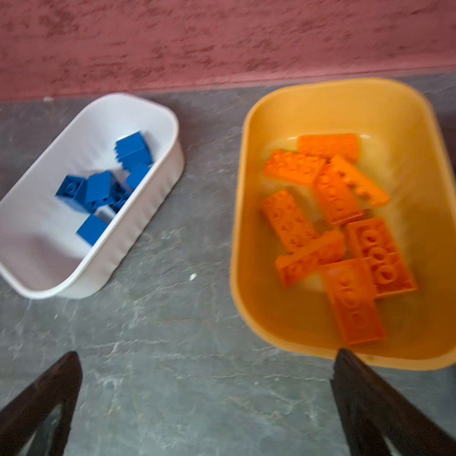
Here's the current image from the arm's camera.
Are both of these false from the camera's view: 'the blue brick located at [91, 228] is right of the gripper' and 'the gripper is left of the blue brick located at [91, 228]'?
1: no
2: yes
2: yes
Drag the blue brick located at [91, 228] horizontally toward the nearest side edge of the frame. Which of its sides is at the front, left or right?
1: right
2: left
2: left
